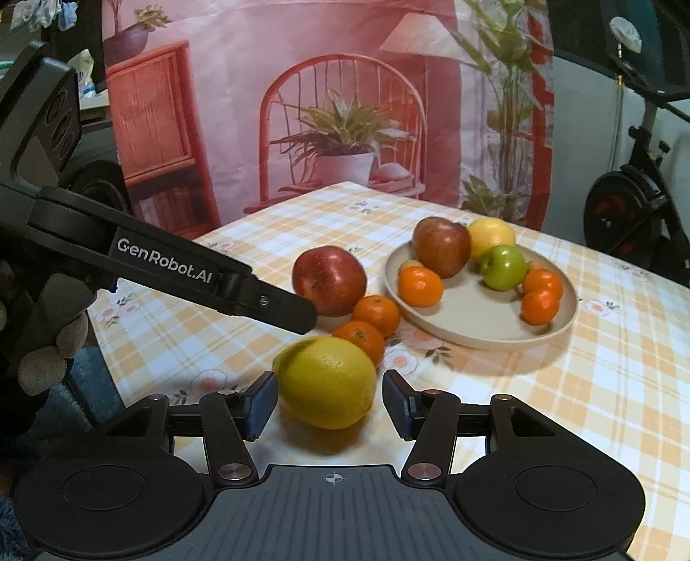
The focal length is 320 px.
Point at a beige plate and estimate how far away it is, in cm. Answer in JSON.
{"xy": [475, 316], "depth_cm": 26.6}
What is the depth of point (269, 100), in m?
0.600
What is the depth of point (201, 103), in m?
0.565
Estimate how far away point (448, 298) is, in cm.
29.1
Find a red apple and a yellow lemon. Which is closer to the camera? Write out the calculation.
Red apple: at (329, 277), depth ≈ 26.0 cm
Yellow lemon: at (327, 376), depth ≈ 16.3 cm
Compare the depths: 16.3 < 26.0
Answer: yellow lemon
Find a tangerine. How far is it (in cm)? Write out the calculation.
Location: (377, 310)
Endpoints: (359, 301), (398, 324)
Size in pixels = √((398 - 359)² + (324 - 301)²) = 45 px
Actual size ≈ 3.6 cm
Distance = focal length × actual size / size in pixels = 320 × 3.6 / 45 = 25.6 cm
